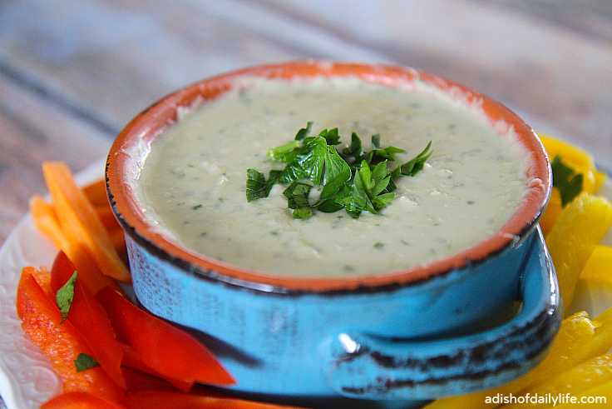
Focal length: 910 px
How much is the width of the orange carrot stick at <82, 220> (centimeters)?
1.1 centimeters.
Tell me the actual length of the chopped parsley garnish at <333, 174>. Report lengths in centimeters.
4.9 centimeters.
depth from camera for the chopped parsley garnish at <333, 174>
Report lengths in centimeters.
25.2 centimeters.
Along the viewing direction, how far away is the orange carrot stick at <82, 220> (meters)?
0.278 meters.
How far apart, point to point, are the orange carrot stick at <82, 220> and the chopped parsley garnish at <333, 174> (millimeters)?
81 millimeters.
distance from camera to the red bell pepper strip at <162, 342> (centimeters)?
23.4 centimeters.
